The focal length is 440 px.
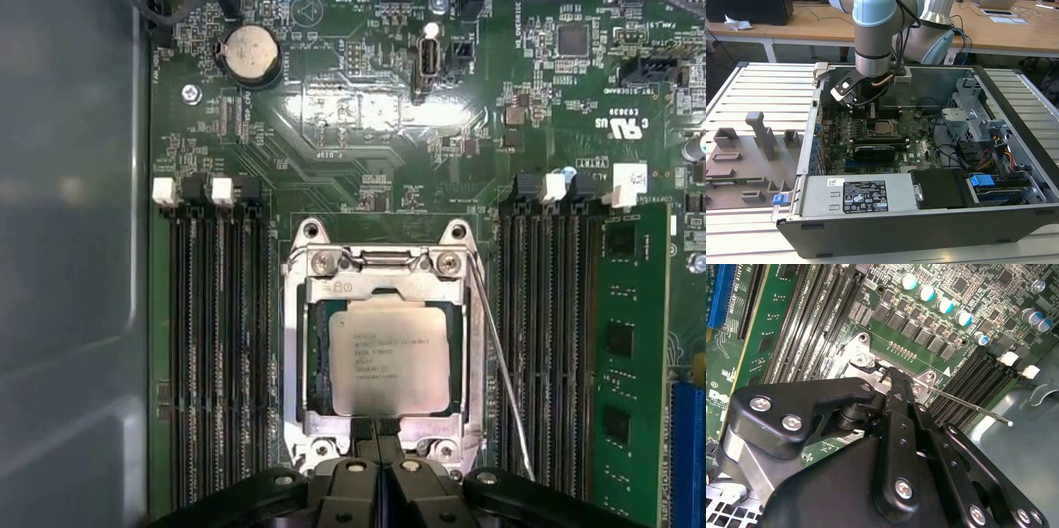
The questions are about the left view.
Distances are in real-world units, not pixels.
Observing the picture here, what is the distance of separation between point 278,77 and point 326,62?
0.019 metres

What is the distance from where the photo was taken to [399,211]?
0.546 feet

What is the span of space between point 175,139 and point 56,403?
10.0 cm

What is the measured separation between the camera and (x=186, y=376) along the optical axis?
165 mm

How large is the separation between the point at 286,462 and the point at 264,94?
141mm

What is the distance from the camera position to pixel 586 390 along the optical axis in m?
0.162

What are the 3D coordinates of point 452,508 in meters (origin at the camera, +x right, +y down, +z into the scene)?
(0.021, 0.050, 0.091)

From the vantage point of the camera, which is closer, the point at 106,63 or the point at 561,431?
the point at 106,63

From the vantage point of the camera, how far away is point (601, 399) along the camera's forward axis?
0.511 feet

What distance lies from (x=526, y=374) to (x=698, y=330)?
0.227 ft

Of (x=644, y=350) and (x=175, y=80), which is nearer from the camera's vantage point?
(x=644, y=350)

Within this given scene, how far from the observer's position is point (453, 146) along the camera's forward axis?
16.6cm

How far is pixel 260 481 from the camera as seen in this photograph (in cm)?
10.5

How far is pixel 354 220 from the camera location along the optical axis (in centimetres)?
16.7

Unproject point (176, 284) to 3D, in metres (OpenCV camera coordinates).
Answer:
(-0.066, 0.006, 0.165)

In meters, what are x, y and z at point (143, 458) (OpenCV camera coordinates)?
(-0.080, 0.073, 0.166)

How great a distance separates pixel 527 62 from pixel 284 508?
17.2cm

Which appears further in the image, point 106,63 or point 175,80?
point 175,80

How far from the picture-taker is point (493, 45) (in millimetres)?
167

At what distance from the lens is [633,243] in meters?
0.143

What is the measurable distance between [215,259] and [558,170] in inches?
5.30
